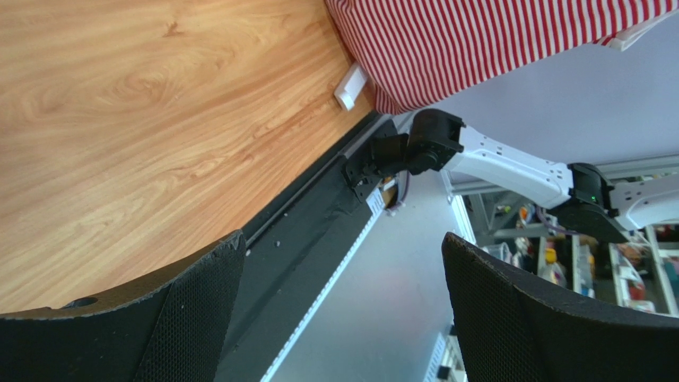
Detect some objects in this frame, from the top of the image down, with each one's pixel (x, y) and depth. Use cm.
red striped cloth: [416, 54]; 51.5 cm
small white block: [347, 93]; 53.1 cm
metal shelving rack: [488, 228]; 315.6 cm
metal shelving rack: [623, 295]; 364.9 cm

